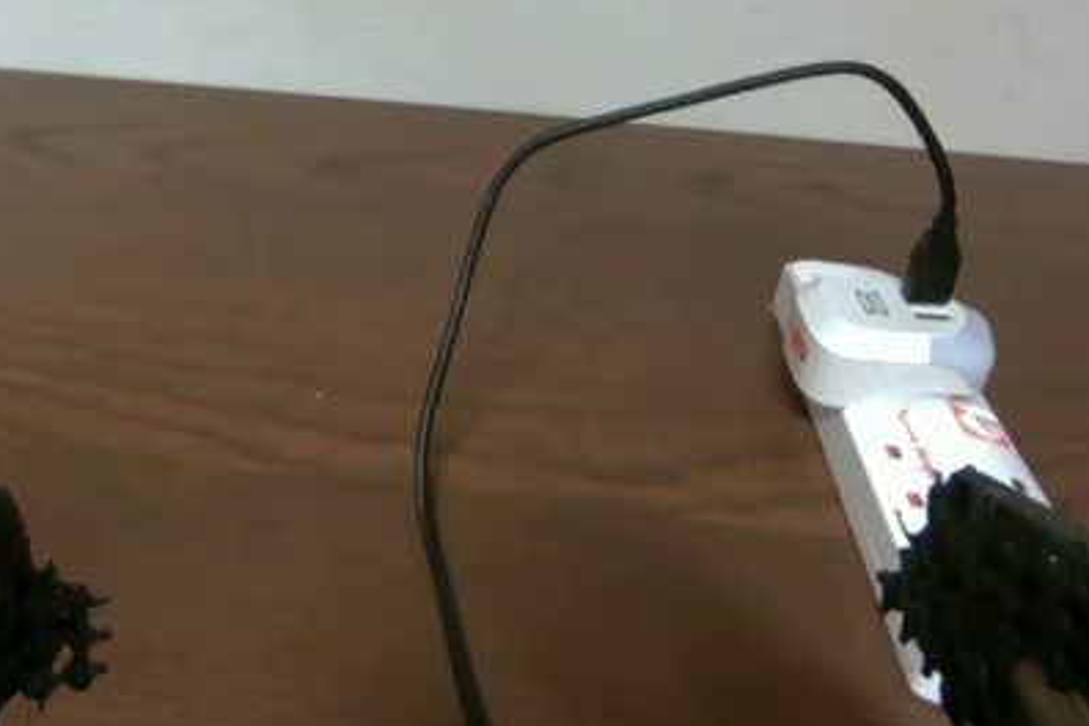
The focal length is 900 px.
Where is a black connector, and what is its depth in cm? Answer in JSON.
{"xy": [930, 276], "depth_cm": 33.3}
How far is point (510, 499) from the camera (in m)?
0.320
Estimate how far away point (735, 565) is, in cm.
29.8
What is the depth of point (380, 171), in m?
0.529
